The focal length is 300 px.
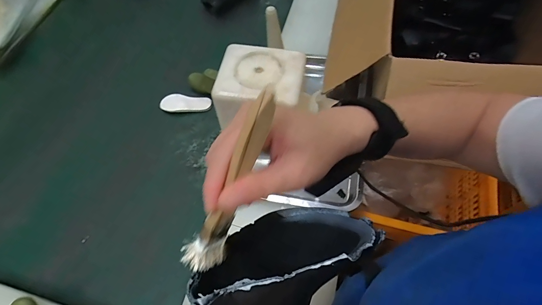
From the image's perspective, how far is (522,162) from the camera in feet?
0.823

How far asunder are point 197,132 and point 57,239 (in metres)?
0.383

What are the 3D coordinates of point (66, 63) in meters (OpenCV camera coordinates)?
(-0.606, -0.262, 0.886)

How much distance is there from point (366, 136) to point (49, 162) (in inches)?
33.52

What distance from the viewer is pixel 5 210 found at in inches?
27.52

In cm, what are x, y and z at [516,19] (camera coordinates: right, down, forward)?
(61.8, -33.4, 75.2)

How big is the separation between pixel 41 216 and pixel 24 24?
2.129ft

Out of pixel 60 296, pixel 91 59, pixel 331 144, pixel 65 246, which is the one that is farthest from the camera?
pixel 91 59

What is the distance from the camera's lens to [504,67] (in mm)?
416

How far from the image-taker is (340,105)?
0.263 m

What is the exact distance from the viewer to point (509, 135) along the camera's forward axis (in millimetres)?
258

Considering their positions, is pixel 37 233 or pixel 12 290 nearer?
pixel 12 290

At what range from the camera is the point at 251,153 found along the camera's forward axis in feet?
0.598

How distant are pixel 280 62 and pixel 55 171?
2.128 feet

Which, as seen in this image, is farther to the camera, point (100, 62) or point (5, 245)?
point (100, 62)

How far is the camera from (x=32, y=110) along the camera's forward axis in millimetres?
852

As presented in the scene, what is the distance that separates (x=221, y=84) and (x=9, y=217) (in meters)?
0.609

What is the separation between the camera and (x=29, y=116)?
33.24 inches

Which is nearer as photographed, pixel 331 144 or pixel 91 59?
pixel 331 144

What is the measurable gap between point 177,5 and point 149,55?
9.53 inches

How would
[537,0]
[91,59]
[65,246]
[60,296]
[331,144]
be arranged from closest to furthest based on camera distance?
1. [331,144]
2. [60,296]
3. [65,246]
4. [537,0]
5. [91,59]

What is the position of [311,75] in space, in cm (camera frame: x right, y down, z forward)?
(10.0, -18.8, 73.0)

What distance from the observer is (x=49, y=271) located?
0.601 meters
